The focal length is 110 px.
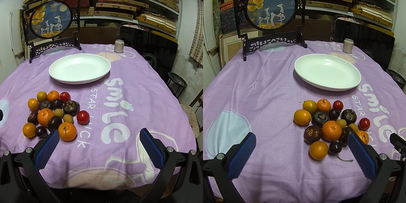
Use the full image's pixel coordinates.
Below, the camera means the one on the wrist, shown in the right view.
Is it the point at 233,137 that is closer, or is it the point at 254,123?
the point at 233,137

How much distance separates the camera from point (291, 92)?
1.103ft

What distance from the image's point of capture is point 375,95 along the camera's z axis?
35.0 cm

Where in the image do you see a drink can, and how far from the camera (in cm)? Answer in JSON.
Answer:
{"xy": [348, 46], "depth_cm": 60.1}

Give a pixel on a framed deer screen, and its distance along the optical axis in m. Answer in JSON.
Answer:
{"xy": [272, 19], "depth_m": 0.482}

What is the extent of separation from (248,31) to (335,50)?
1.059m

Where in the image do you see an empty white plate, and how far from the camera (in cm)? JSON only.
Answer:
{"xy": [327, 74], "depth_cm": 41.0}

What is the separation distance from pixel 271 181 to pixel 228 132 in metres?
0.150

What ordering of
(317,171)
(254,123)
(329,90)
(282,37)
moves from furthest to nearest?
(282,37) > (329,90) > (254,123) > (317,171)

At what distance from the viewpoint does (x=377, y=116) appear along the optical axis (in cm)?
28.3

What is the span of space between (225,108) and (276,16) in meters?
0.540

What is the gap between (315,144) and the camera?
0.195 m

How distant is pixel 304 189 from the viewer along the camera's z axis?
0.495 ft

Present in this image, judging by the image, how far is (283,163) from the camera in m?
0.189

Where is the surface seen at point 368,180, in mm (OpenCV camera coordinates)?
(131, 160, 159)

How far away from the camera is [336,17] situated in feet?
3.593

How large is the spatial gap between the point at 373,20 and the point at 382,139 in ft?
5.303

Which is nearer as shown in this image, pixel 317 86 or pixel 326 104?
pixel 326 104

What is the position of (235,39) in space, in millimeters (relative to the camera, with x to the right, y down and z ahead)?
(-853, -774, 1039)

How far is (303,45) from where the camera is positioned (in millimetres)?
646
